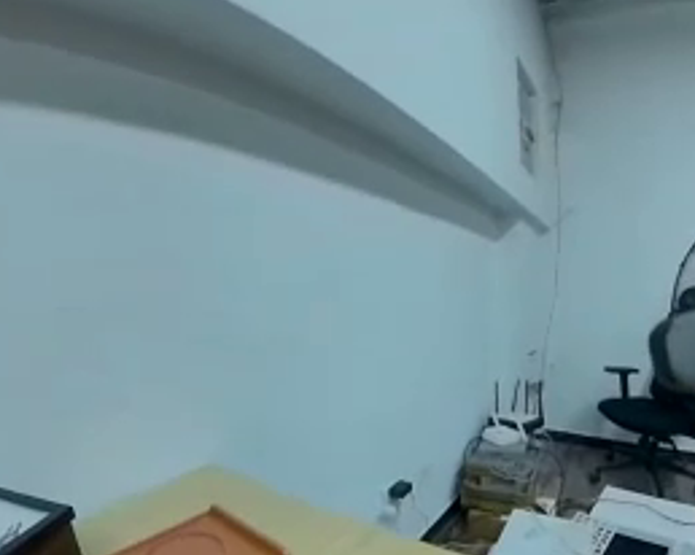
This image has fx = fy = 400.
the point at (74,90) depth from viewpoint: 562 millimetres
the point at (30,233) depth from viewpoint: 512 millimetres
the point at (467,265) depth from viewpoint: 1831 millimetres
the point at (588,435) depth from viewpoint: 2464 millimetres
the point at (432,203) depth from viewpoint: 1527 millimetres
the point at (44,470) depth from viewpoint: 483 millimetres
